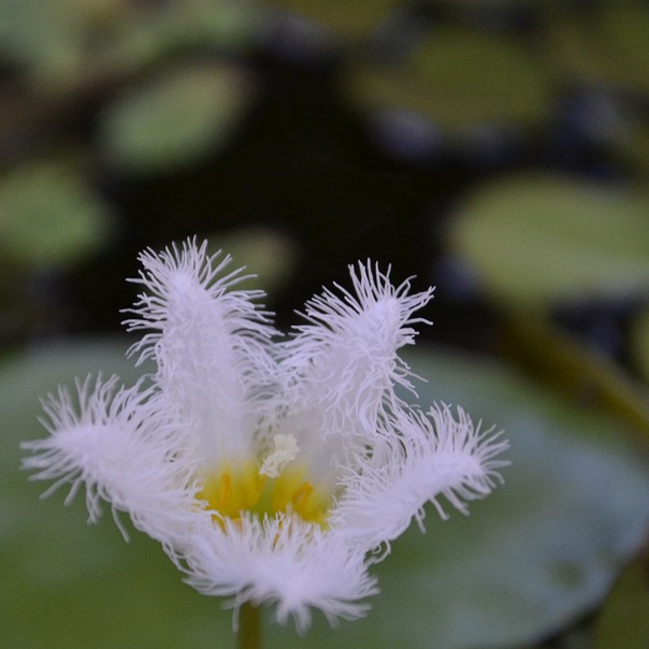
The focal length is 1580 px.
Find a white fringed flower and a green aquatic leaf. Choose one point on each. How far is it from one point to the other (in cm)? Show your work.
White fringed flower: pixel (267, 435), depth ~ 7.3 cm
Green aquatic leaf: pixel (575, 239), depth ~ 10.8 cm
Difference in the image plane ~ 2.5 cm
Depth difference = 10.8 - 7.3 = 3.5 cm
Total distance = sqrt(difference in the image plane**2 + depth difference**2) = sqrt(2.5**2 + 3.5**2) = 4.3 cm
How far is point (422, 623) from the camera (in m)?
0.083
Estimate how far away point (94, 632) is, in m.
0.082
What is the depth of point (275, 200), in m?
0.115
